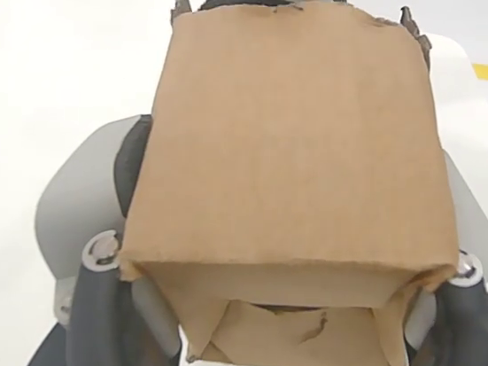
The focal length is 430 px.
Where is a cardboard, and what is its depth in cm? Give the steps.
Pixel: (290, 218)
Opposite edges: (141, 167), (452, 201)
Size in the image = √((452 − 141)² + (201 − 167)²) = 313 px
True size ≈ 7.0 cm
Depth = focal length × true size ÷ size in the image = 430 × 7.0 ÷ 313 = 9.6 cm
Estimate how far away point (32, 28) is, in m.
0.457
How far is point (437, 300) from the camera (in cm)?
8.6
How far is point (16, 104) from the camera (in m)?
0.379
